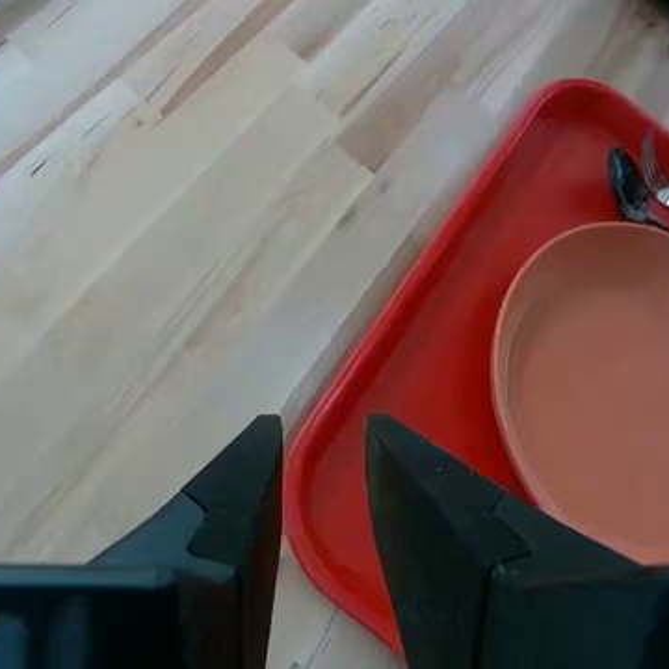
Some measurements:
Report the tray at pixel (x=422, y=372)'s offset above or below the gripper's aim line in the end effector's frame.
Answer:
0.100 m down
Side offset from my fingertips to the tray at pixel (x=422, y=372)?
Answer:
0.086 m right
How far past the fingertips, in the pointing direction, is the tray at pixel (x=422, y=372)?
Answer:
Approximately 0.269 m
